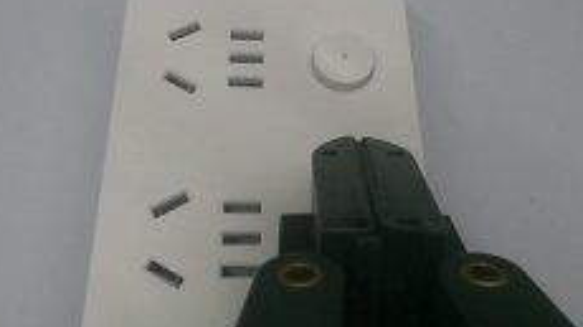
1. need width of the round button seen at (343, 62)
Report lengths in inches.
0.6 inches
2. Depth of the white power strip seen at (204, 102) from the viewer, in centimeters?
12.0 centimeters
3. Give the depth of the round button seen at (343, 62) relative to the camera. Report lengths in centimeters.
12.6 centimeters
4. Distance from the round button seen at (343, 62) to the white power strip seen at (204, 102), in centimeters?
3.3 centimeters
